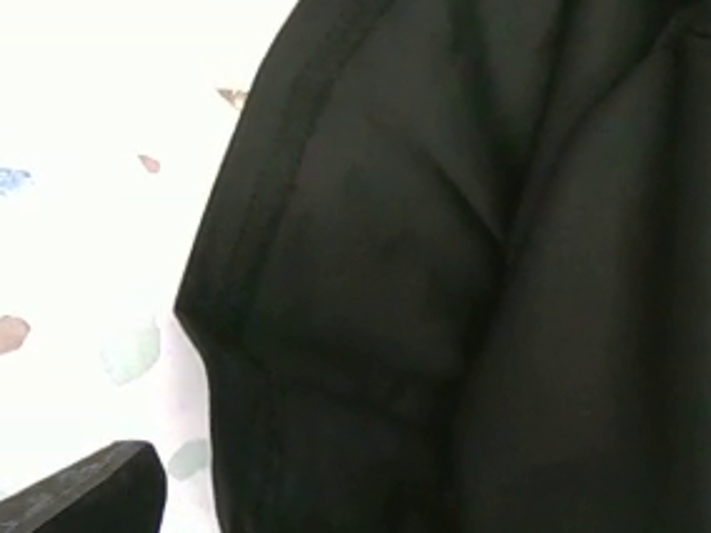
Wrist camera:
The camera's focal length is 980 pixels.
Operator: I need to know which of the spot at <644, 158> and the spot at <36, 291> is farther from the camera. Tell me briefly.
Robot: I think the spot at <36, 291>.
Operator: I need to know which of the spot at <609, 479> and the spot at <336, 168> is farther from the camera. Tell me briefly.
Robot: I think the spot at <336, 168>.
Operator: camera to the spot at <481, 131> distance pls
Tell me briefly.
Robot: Somewhere near 209 mm.
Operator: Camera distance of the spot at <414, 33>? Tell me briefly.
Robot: 210 mm or so.
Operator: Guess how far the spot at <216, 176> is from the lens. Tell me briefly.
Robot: Close to 212 mm.
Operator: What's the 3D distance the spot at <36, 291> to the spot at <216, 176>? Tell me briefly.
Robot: Around 44 mm.
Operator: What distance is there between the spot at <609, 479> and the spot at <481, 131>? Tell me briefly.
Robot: Around 78 mm, point to point.
